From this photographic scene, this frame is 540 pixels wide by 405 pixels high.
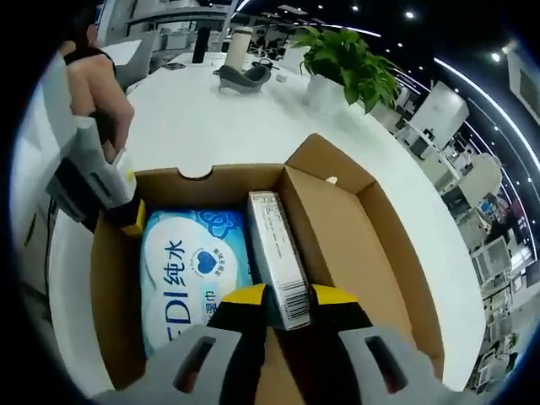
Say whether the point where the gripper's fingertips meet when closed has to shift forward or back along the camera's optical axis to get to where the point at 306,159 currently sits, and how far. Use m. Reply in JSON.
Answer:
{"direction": "forward", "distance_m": 0.030}

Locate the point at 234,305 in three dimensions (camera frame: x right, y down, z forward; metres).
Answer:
(-0.024, 0.049, 0.076)

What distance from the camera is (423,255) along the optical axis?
0.976ft

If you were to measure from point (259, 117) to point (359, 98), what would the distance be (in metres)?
0.347

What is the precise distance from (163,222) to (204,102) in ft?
1.229

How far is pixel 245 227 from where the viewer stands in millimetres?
154

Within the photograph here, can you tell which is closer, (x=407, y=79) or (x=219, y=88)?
(x=219, y=88)

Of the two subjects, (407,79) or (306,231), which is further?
(407,79)

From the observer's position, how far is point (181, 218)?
12.3 centimetres

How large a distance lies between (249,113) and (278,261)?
0.371 metres

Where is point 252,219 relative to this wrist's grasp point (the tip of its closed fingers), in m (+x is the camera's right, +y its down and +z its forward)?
(-0.037, -0.044, 0.017)

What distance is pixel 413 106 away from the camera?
3.601 m

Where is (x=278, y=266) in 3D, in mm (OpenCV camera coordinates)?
(-3, 43, 123)

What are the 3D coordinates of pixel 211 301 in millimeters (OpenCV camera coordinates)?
(-47, 63, 98)

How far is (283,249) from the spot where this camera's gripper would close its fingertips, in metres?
0.026

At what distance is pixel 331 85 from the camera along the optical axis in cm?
43.9

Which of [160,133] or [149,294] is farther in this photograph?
[160,133]

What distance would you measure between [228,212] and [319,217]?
0.080 metres

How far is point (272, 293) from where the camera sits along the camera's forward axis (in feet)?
0.377

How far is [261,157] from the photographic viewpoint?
0.958ft

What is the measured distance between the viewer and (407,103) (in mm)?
3768

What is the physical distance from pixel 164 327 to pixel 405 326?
0.242 m

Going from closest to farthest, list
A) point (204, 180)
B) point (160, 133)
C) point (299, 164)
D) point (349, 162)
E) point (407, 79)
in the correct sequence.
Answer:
1. point (204, 180)
2. point (299, 164)
3. point (349, 162)
4. point (160, 133)
5. point (407, 79)

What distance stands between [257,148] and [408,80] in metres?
6.306

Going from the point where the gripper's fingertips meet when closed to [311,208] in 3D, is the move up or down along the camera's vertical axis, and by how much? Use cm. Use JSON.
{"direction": "up", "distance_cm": 5.3}

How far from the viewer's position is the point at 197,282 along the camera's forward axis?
3.99 inches

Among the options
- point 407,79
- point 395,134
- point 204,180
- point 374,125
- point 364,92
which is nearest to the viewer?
point 204,180
